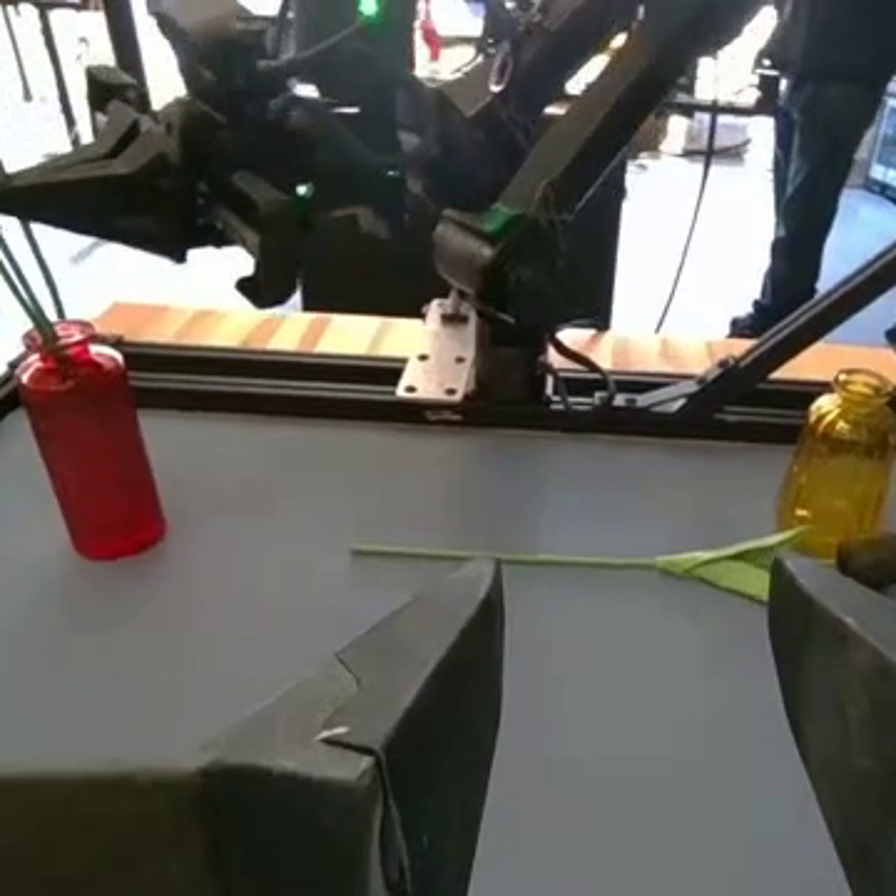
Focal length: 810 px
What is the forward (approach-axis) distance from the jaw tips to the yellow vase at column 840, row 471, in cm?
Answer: Looks like 35.5 centimeters.
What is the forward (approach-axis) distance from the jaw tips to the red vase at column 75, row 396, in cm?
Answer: Looks like 30.3 centimeters.
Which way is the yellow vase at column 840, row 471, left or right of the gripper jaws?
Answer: Right!
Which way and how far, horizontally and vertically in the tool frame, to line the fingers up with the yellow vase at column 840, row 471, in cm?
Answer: Go 15.5 centimeters to the right and 11.9 centimeters down.
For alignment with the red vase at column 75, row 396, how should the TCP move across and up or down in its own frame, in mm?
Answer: In the gripper frame, pointing the fingers straight at the red vase at column 75, row 396 calls for a shift of 264 millimeters to the left and 58 millimeters down.
